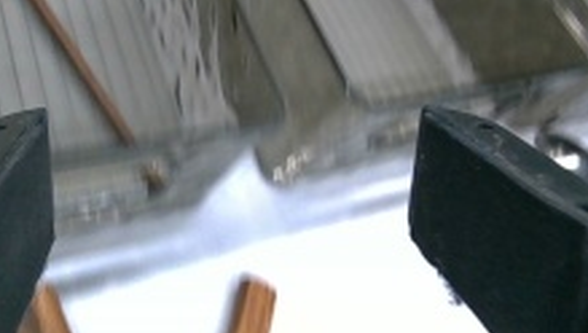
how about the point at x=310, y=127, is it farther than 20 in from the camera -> No
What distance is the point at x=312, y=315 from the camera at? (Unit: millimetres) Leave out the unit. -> 258
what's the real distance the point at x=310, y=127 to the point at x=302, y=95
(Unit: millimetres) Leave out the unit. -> 13
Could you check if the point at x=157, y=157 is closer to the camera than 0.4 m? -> Yes
